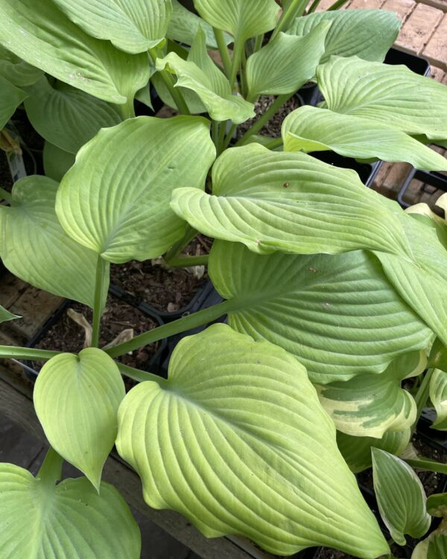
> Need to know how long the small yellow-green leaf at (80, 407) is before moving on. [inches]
Roughly 4.7 inches at its longest.
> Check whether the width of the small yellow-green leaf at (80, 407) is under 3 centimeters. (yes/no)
no
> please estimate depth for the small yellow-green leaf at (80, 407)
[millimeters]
Looks like 673 millimeters.
